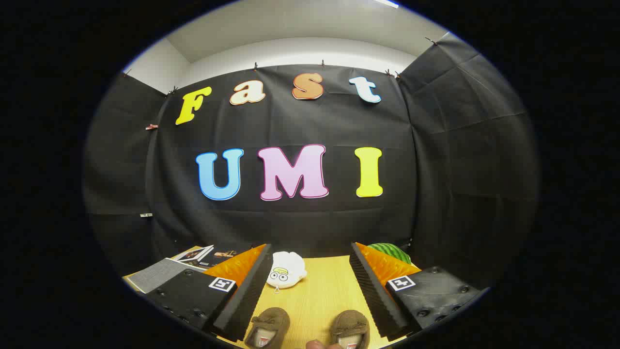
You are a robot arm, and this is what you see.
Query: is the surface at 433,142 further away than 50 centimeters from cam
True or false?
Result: True.
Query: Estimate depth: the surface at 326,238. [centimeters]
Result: About 79.7 centimeters from the camera.
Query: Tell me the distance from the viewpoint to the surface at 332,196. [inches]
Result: It's 31.6 inches away.
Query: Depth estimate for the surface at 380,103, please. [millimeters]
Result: I'd say 843 millimeters.
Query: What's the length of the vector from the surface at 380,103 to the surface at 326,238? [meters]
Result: Looks like 0.993 meters.
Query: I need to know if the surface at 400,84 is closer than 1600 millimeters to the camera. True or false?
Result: True.
